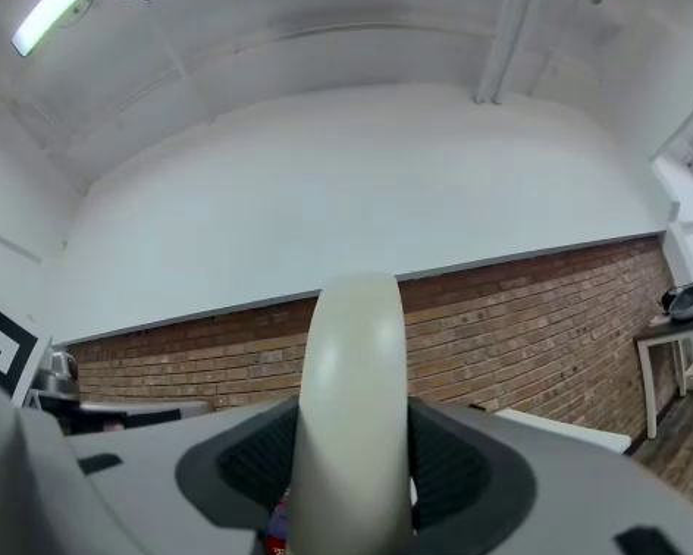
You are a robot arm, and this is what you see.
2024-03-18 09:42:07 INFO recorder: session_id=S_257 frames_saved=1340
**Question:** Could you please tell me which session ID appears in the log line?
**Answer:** S_257

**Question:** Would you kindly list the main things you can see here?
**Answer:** Brick and white wall, ceiling light, table, pale rounded object, grey and black gripper parts

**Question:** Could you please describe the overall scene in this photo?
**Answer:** The photo looks across an indoor room with a high white ceiling and a wall that is white above and brick below. In the foreground there is a smooth, pale, upright rounded object between dark ribbed parts on a grey body. A table stands at the right side, and a light is on at the upper left.

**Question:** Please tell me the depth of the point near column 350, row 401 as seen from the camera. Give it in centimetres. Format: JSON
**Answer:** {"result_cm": 9.5}

